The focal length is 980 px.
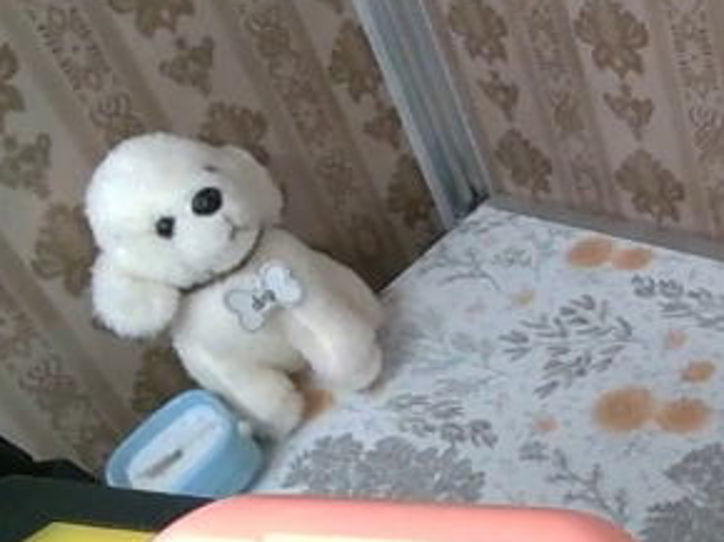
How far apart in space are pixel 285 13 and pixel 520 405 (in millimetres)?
371

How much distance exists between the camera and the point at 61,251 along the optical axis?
2.423ft

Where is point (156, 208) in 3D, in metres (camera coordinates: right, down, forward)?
(-0.133, -0.042, 0.682)

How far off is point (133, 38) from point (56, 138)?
0.09m

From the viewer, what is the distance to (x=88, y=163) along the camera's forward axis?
2.411 feet

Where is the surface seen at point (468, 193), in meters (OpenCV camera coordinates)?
(0.104, -0.075, 0.940)

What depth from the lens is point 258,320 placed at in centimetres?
70.6

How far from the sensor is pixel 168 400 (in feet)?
2.69

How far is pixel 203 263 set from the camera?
68.7cm

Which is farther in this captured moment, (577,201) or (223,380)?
(577,201)

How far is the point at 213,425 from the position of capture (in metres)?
0.71

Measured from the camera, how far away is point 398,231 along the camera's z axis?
926 mm

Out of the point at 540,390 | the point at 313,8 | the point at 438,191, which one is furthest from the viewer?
the point at 438,191

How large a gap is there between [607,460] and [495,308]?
19.4 centimetres

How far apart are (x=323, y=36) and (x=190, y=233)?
0.793 feet

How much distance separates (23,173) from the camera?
2.327 ft

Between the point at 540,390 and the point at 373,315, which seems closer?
the point at 540,390

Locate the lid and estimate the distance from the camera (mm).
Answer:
(360, 530), 102 mm
